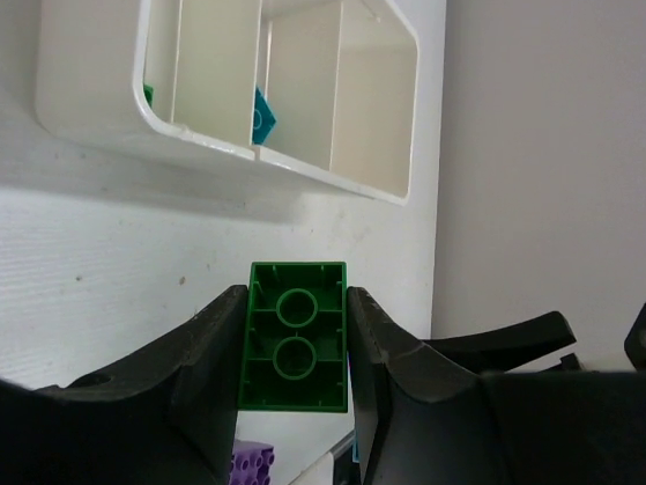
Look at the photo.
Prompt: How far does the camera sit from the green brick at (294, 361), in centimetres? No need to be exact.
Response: Approximately 13 centimetres

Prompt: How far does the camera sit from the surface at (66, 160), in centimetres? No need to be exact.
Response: Approximately 22 centimetres

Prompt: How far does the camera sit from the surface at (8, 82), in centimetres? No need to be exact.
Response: Approximately 20 centimetres

